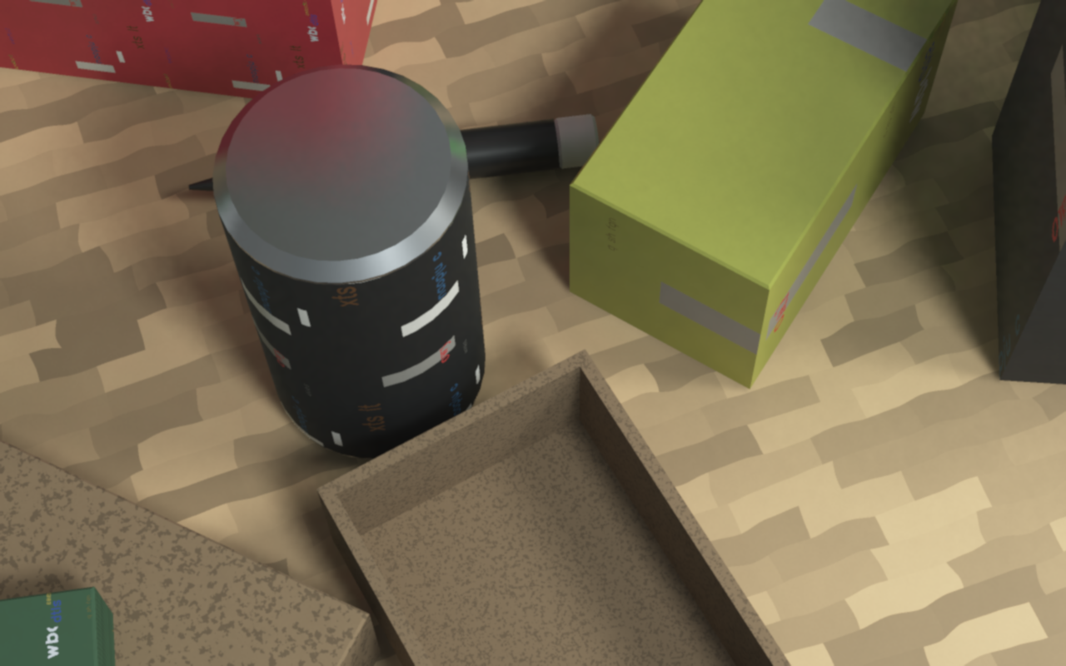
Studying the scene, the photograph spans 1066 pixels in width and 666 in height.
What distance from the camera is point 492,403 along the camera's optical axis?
0.550m

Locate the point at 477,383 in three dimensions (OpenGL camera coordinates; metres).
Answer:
(-0.017, -0.015, -0.584)

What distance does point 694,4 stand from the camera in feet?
2.168

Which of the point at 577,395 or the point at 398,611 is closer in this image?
the point at 398,611

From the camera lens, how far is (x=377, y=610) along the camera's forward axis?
1.787ft

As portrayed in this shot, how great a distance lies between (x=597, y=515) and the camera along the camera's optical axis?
22.59 inches

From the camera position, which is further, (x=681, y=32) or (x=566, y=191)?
(x=566, y=191)

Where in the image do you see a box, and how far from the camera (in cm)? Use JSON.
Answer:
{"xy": [748, 167], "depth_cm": 55.3}

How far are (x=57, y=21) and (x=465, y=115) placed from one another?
13.6 cm

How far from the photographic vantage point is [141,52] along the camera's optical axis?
63.1 cm

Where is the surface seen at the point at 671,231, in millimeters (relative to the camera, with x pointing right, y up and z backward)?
(39, 29, -543)

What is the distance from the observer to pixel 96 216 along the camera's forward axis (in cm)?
62.7

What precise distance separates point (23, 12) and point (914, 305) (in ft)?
0.989

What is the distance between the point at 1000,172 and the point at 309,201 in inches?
9.58

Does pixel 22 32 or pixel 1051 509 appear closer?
pixel 1051 509

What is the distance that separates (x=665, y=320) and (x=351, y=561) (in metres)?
0.123

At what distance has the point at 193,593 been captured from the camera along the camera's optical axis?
52.9cm

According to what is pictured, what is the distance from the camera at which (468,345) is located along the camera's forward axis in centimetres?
55.4
